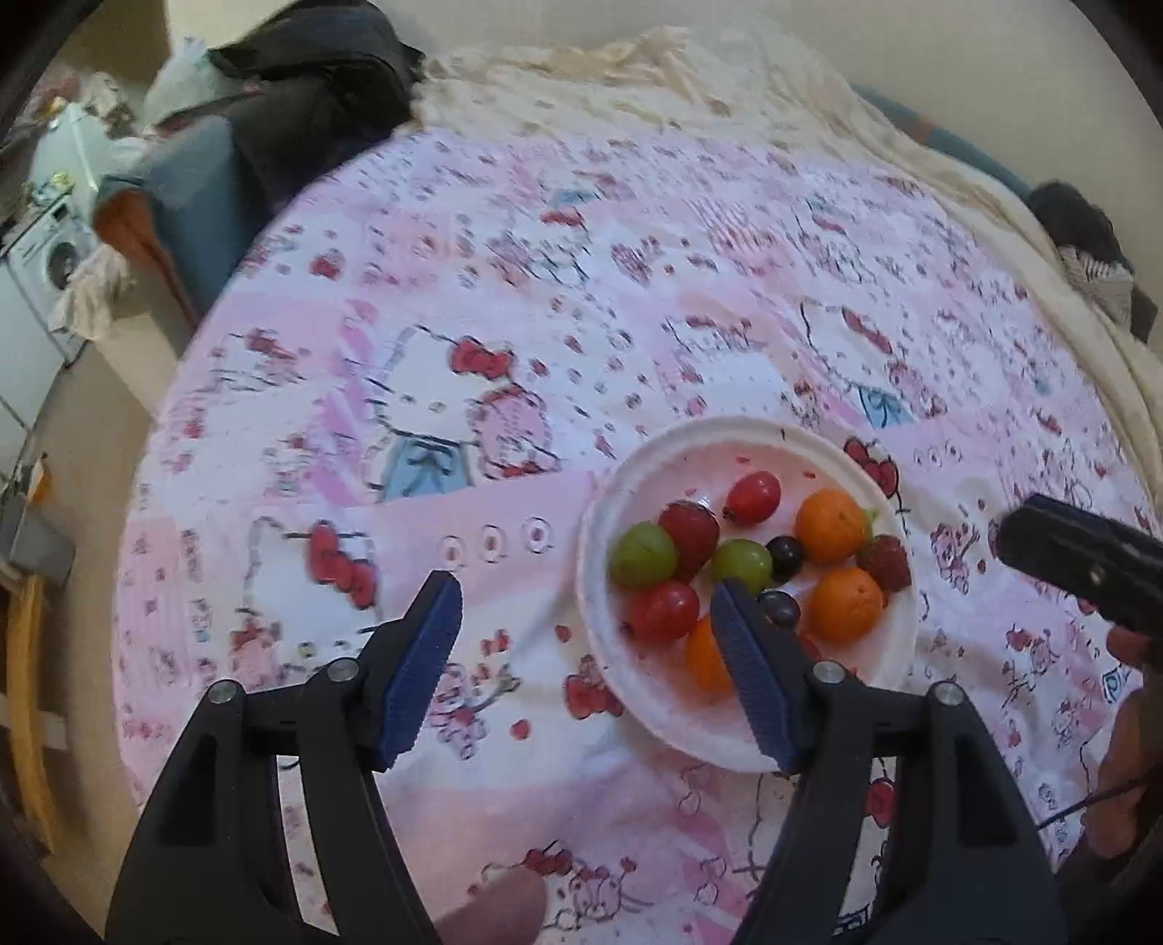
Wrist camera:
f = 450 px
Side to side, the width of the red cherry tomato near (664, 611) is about 3.4 cm.
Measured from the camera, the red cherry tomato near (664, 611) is 19.2 cm away.
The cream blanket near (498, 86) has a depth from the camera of 78.5 cm.
